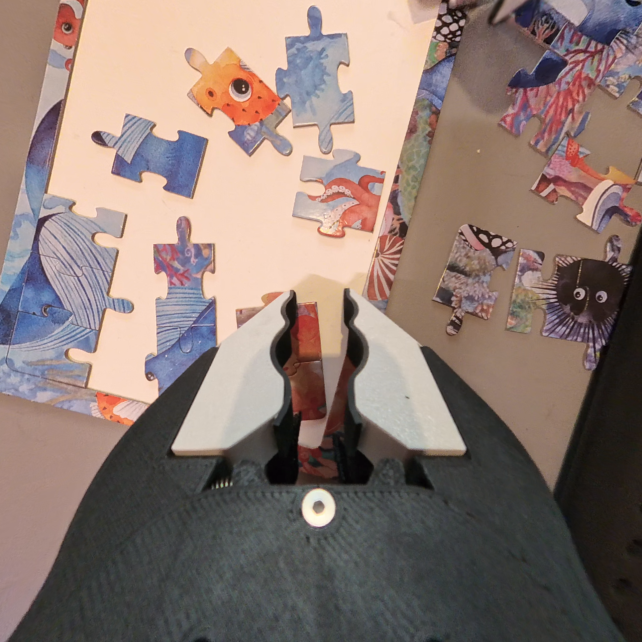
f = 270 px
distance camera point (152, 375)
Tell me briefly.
From the lens, point (152, 375) is about 156 millimetres away.

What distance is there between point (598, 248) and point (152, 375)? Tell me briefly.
The vector from point (598, 248) to point (152, 375) has a length of 267 millimetres.

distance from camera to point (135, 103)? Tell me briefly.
Point (135, 103) has a depth from the camera of 150 millimetres.

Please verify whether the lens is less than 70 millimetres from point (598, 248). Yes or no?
No.

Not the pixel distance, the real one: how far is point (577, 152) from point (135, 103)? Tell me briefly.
The Euclidean distance from point (577, 152) to point (135, 103) measures 248 millimetres.

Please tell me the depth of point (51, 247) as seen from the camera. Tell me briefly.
From the viewpoint of this photo, point (51, 247) is 153 millimetres away.

